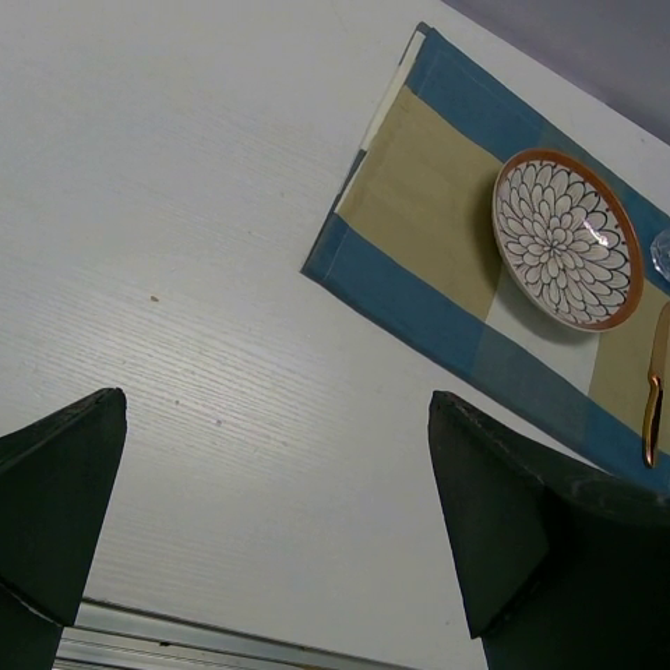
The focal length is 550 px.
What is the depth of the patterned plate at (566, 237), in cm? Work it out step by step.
Real size ≈ 20.4 cm
Edge pixels: (513, 159), (621, 322)
Size in the image = √((621 − 513)² + (322 − 159)²) = 196 px
Depth = focal length × real size / size in the image = 550 × 20.4 / 196 = 57.2 cm
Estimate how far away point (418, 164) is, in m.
0.553
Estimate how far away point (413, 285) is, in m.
0.507
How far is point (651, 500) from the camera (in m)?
0.075
